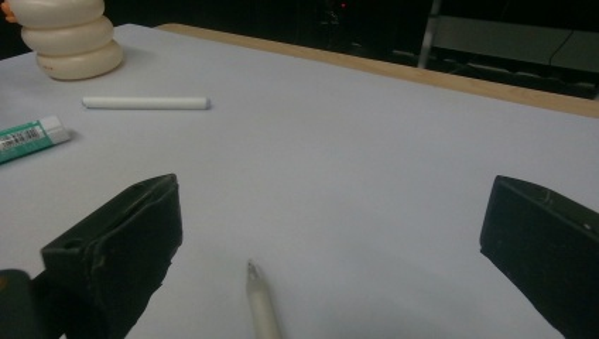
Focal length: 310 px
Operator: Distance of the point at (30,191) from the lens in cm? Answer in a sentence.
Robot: The range from the camera to the point at (30,191) is 24.6 cm.
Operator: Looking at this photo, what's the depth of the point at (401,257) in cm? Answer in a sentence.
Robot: The point at (401,257) is at a depth of 19.3 cm.
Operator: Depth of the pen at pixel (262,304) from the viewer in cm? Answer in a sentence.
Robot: From the lens, the pen at pixel (262,304) is about 16.2 cm away.
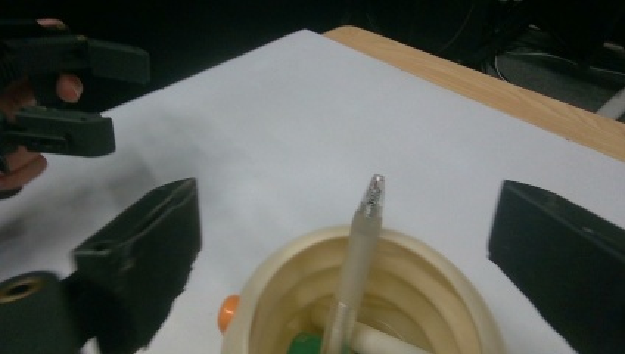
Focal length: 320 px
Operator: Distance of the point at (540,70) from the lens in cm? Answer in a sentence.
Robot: The range from the camera to the point at (540,70) is 153.3 cm.
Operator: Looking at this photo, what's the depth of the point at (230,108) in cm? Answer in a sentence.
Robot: The point at (230,108) is at a depth of 38.3 cm.
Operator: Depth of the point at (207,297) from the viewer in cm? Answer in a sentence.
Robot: From the lens, the point at (207,297) is about 22.4 cm away.
